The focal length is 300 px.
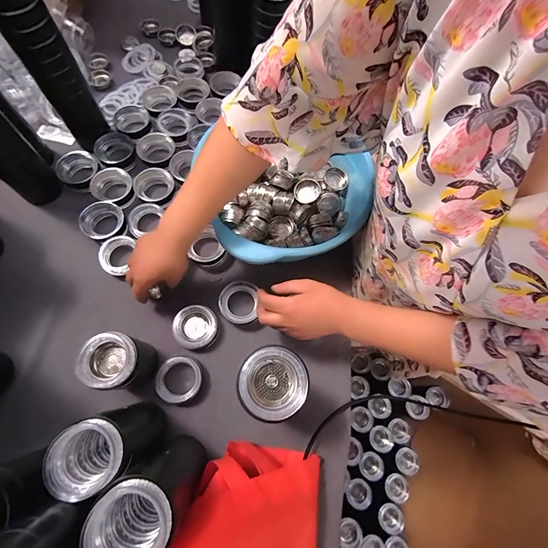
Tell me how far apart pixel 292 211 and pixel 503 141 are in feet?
1.166

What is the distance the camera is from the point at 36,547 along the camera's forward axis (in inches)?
8.57

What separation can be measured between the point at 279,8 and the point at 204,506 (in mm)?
701

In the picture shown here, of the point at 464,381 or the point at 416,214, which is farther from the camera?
the point at 464,381

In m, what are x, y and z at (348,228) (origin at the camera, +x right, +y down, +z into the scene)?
(0.109, -0.066, 0.432)

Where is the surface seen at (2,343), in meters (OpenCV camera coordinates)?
(-0.416, 0.106, 0.451)

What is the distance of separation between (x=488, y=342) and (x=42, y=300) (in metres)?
0.628

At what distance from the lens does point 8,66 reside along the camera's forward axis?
590mm

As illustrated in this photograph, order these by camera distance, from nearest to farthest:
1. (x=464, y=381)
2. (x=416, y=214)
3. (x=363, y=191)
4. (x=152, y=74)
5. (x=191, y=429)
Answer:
(x=416, y=214) < (x=464, y=381) < (x=191, y=429) < (x=363, y=191) < (x=152, y=74)

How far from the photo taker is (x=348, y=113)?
0.303 meters

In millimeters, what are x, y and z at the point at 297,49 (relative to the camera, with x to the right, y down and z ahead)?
(19, -187, 245)

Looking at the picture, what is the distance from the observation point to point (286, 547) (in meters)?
0.332

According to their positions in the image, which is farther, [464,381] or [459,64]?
[464,381]

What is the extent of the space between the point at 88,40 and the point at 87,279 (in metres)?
0.529

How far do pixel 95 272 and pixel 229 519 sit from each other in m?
0.448

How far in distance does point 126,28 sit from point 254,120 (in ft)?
2.658

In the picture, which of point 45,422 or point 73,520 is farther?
point 45,422

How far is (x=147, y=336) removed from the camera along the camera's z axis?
550mm

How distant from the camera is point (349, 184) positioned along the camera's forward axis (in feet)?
1.709

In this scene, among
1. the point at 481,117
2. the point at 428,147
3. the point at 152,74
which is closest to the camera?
the point at 481,117

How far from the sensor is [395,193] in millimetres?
267

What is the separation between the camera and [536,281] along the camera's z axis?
20.4cm

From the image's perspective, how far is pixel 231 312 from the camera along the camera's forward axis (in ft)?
1.562
